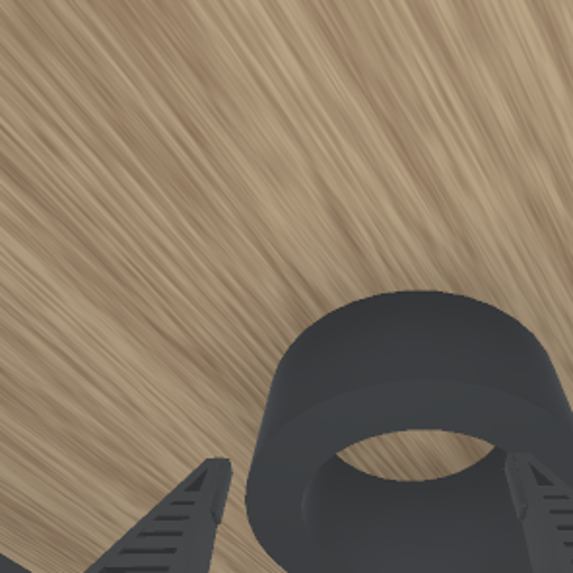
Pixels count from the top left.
Prompt: depth of the spot at (96,502)
(Unit: mm) Roughly is fine.
Response: 262

Prompt: How far do you reckon the spot at (96,502) is from the spot at (235,164)? (Unit: mm) Roughly is fine.
Response: 175

Prompt: The spot at (397,354) to the spot at (383,105), how far? (Unit: mm) Roughly is fine.
Response: 69

Prompt: Which is more close to camera, the spot at (383,105) or the spot at (418,439)?
Response: spot at (383,105)

Prompt: How far apart, point to point, are the spot at (360,354) and the spot at (418,439)? (Unit: mm) Roughly is fine.
Response: 77

Prompt: Please report the distance between the lens and the spot at (360,354). (Unit: mm) Roughly is fine.
Response: 162

Prompt: What is the distance between the camera and the spot at (397,354)? (Unit: mm) Roughly is fine.
Response: 156

Prompt: What's the z-distance of the spot at (235,164) from the camera? (Unit: mm) Roughly is fine.
Response: 175

